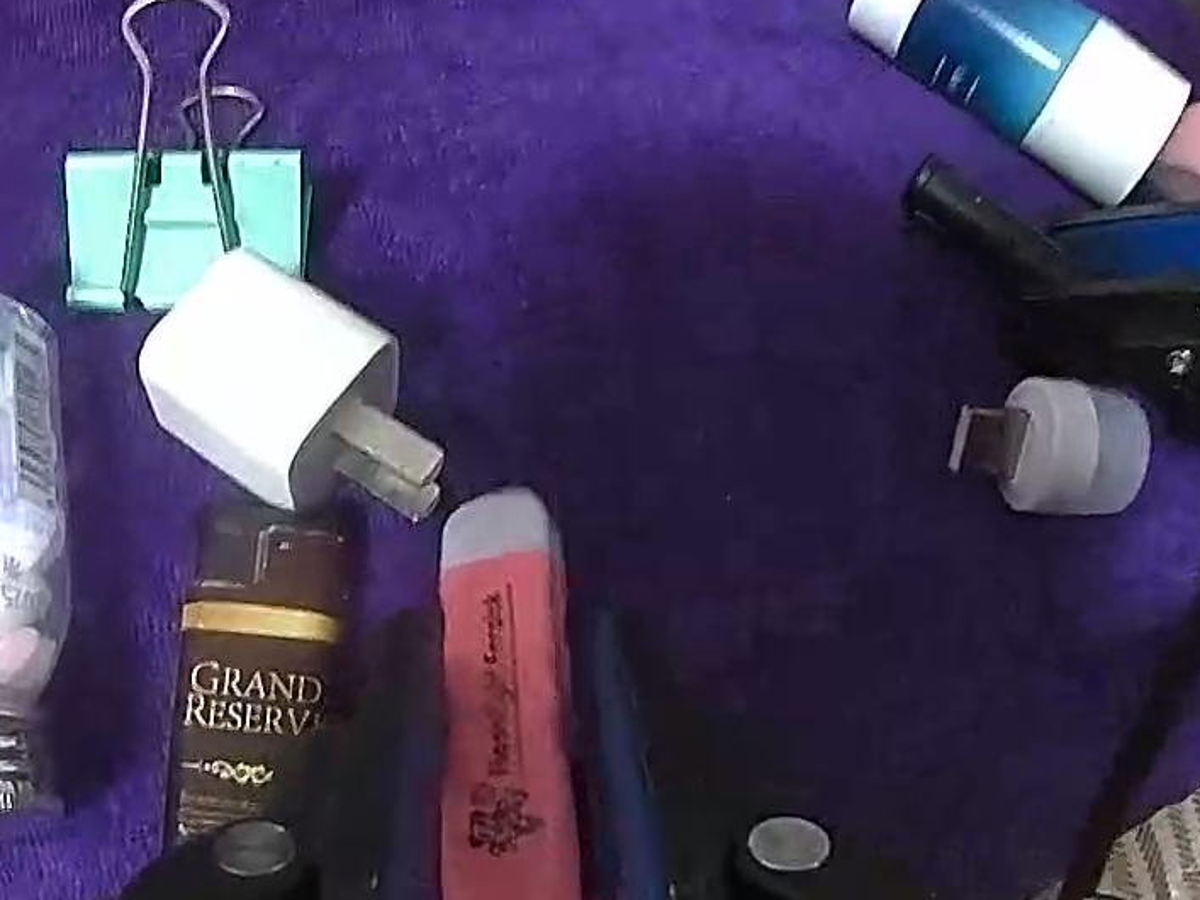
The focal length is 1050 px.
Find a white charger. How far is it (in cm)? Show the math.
Location: (267, 374)
Edges: (160, 319), (435, 482)
Size in the image = sqrt((435 - 160)^2 + (482 - 319)^2) = 320 px
Actual size: about 4.5 cm
Depth = focal length * actual size / size in the image = 1050 * 4.5 / 320 = 14.8 cm
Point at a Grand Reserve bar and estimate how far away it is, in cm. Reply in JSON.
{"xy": [260, 681], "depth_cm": 13.4}
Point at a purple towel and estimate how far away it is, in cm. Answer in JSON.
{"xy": [664, 85], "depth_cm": 21.0}
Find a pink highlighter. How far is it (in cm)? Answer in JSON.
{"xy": [513, 814], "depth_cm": 11.1}
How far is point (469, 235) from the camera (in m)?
0.186
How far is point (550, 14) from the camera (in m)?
0.215
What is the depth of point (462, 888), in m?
0.107
